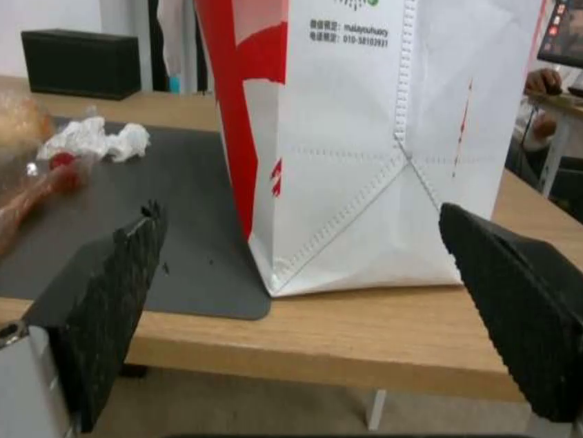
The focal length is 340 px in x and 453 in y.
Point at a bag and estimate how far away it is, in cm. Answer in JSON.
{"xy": [377, 125], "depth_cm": 25.5}
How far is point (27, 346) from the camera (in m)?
0.069
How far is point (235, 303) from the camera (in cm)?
28.2
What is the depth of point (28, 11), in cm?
81.1
